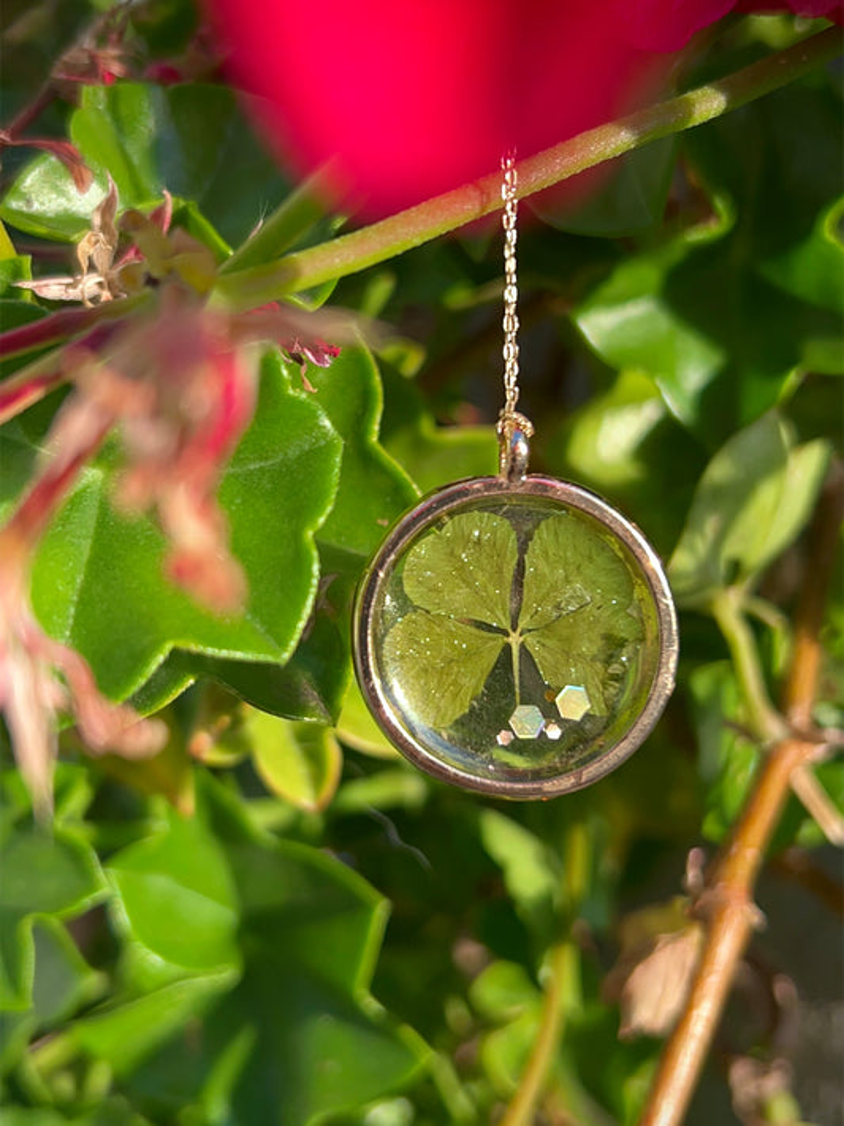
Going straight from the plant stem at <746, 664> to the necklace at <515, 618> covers 41 mm.
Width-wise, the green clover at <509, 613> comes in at 21 mm.
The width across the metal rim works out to 26 mm.
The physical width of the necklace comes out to 25 mm.
